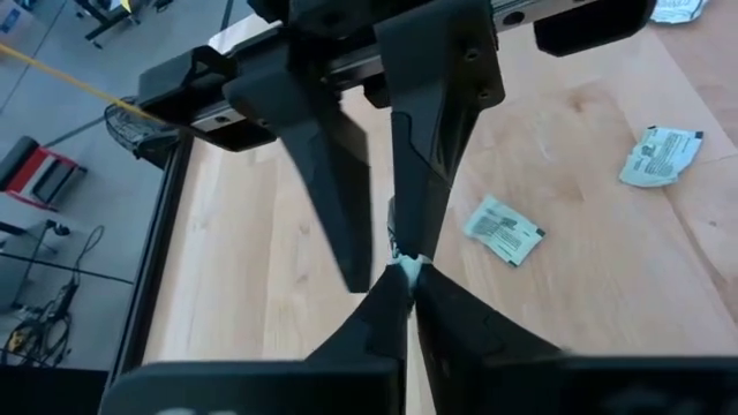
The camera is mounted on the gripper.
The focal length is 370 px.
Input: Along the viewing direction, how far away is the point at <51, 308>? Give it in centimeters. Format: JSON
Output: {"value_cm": 205.2}
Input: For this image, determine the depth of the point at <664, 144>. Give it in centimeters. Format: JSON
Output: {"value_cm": 25.5}
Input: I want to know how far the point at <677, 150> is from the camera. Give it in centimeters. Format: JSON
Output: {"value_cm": 24.9}
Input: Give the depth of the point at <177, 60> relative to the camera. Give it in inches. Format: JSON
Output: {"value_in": 5.5}
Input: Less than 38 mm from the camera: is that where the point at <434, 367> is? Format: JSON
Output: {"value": false}
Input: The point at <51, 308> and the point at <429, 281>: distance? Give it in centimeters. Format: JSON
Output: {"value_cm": 270.9}
